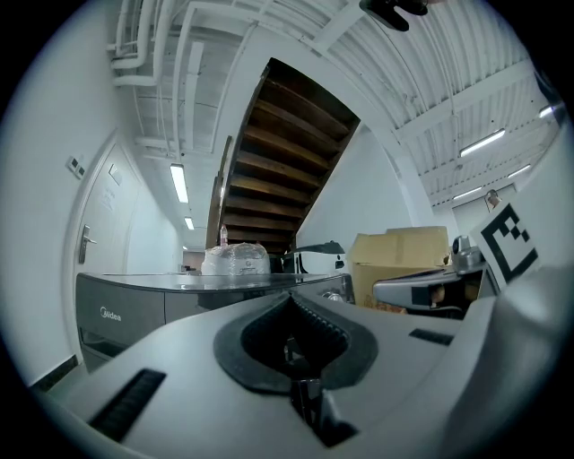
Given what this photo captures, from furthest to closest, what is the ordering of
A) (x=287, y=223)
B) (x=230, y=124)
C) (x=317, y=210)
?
1. (x=287, y=223)
2. (x=317, y=210)
3. (x=230, y=124)

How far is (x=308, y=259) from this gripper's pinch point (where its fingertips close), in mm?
1238

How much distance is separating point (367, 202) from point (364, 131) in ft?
3.153

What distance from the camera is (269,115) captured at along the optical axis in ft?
3.500

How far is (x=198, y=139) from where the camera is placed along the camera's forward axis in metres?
1.465

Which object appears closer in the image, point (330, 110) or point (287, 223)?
point (330, 110)

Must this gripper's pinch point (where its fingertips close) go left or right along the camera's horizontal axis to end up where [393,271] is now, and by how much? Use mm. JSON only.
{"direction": "right", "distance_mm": 522}

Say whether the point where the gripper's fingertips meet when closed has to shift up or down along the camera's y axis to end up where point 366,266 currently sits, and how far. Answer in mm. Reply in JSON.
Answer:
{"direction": "down", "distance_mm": 166}

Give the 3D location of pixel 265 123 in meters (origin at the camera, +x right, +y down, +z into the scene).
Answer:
(-0.230, -1.055, 1.145)

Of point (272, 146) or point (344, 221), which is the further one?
point (344, 221)

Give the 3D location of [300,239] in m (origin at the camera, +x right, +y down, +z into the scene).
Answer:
(0.207, 0.200, 2.315)

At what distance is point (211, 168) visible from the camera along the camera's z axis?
6.609ft

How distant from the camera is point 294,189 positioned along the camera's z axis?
183.7 cm

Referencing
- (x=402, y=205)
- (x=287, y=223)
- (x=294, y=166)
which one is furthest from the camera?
(x=287, y=223)

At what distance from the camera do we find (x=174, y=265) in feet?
10.938

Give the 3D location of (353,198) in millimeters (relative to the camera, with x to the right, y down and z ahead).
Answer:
(793, -359, 1517)

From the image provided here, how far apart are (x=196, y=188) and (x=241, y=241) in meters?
1.647

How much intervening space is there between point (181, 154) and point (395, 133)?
3.056 metres

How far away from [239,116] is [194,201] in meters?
2.548

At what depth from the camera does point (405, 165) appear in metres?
1.633

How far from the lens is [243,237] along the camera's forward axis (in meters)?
1.980

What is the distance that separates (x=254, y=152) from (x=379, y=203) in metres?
1.461

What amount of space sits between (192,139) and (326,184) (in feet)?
6.115

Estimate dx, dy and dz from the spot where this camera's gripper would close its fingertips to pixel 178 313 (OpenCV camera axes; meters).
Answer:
(-0.163, 0.067, 0.030)

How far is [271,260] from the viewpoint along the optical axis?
1.953 meters

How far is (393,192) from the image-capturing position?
113.8 centimetres

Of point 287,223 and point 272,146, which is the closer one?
point 272,146
